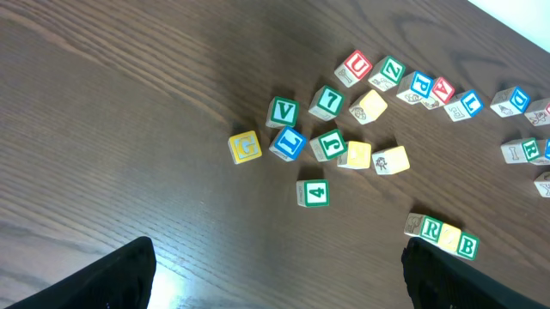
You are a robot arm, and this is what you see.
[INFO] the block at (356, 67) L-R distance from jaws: Right by 4 in
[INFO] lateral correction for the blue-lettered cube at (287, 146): Right
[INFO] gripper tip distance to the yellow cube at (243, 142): 9 in
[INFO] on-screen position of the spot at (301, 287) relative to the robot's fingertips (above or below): Below
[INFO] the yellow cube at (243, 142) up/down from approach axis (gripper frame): Down by 2 in
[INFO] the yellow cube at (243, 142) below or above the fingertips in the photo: Above
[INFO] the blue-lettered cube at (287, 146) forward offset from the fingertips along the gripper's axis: 9 in
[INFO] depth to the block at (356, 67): 14 in
